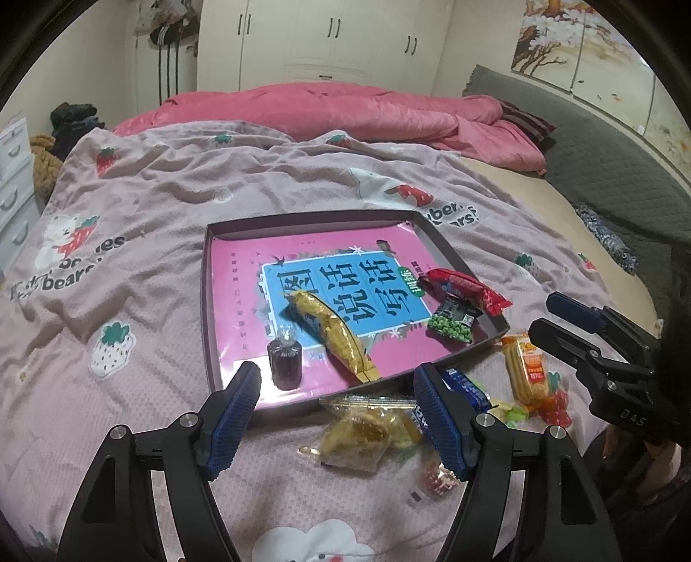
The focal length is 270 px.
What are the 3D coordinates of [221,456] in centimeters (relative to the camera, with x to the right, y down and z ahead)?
(-3.7, 5.0, 6.6)

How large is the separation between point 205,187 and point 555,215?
1.029 meters

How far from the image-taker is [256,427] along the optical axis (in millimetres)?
181

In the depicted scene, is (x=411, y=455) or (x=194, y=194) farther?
(x=194, y=194)

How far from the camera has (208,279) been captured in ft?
0.812

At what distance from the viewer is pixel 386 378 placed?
196mm

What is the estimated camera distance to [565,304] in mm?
161

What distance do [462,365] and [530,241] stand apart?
0.332 m

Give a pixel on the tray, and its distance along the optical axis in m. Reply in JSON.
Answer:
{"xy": [302, 219], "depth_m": 0.332}

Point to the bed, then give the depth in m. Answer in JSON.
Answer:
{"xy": [173, 181], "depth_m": 0.326}

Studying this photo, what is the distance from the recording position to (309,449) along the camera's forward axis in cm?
17.8

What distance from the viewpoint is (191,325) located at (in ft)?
0.743

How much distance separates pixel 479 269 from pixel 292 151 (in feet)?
1.362

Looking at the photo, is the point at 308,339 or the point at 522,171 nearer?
the point at 308,339

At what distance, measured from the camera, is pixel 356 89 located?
1100 millimetres

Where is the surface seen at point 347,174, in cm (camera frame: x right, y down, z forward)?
(1.2, -20.8, 42.2)

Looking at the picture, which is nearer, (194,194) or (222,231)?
(222,231)

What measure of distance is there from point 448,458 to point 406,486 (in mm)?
143

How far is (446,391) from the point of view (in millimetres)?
88
